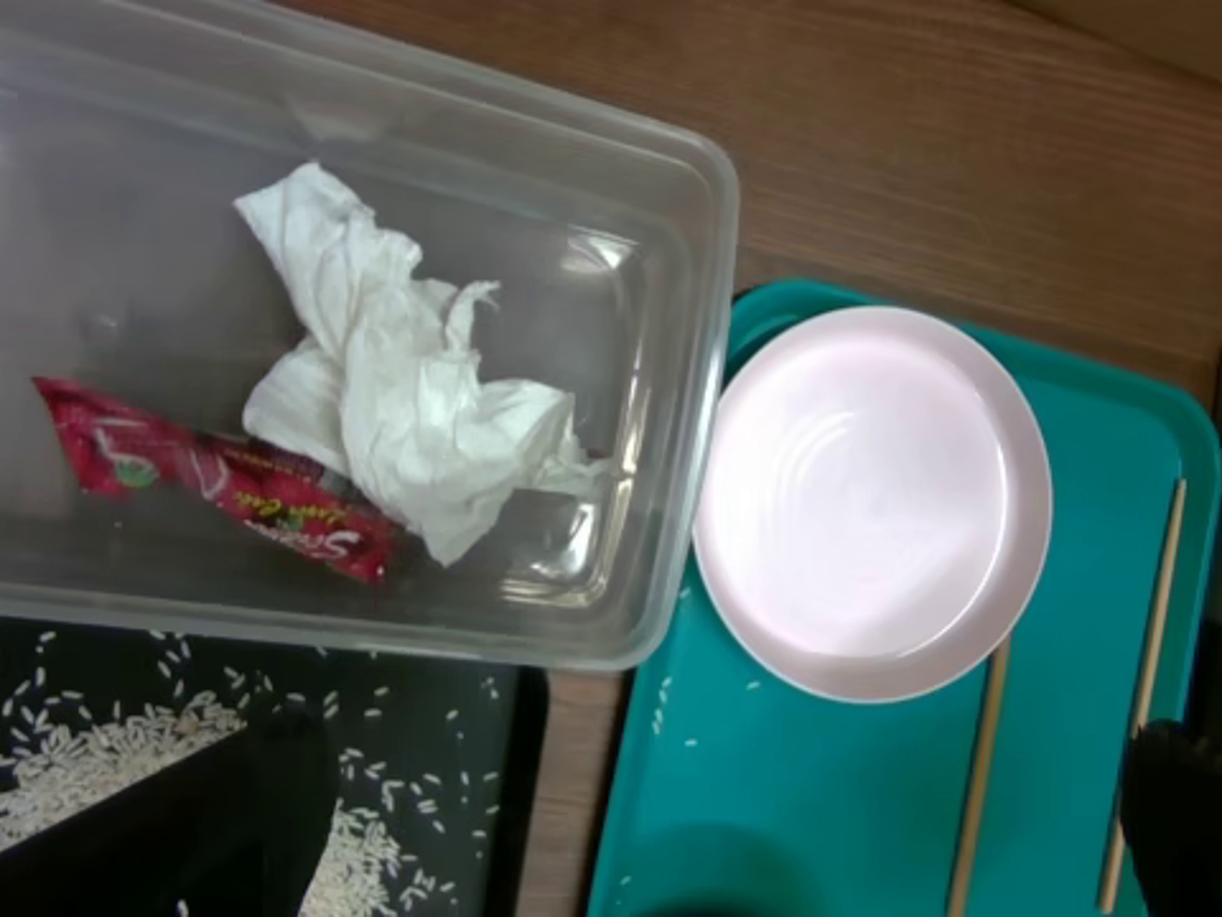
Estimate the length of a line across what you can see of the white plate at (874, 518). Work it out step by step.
Real size ≈ 18.6 cm
Edge pixels: (837, 699), (916, 314)
Apparent size = √((916 - 837)² + (699 - 314)²) = 393 px
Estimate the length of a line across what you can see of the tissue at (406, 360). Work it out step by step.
Real size ≈ 8.6 cm
Edge pixels: (334, 468), (455, 289)
Apparent size = √((455 - 334)² + (468 - 289)²) = 216 px
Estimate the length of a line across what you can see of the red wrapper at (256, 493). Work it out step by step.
Real size ≈ 12.9 cm
Edge pixels: (56, 427), (392, 538)
Apparent size = √((392 - 56)² + (538 - 427)²) = 354 px
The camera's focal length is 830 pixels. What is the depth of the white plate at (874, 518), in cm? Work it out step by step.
Depth = focal length · real size / apparent size = 830 · 18.6 / 393 = 39.3 cm
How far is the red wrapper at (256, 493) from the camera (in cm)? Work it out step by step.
Depth = focal length · real size / apparent size = 830 · 12.9 / 354 = 30.2 cm
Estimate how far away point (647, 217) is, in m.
0.370
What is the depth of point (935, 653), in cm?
41.2
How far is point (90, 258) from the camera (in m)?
0.317
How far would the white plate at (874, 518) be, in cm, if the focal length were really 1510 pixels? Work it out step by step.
Depth = focal length · real size / apparent size = 1510 · 18.6 / 393 = 71.5 cm
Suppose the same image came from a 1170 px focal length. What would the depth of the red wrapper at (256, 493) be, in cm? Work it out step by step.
Depth = focal length · real size / apparent size = 1170 · 12.9 / 354 = 42.6 cm
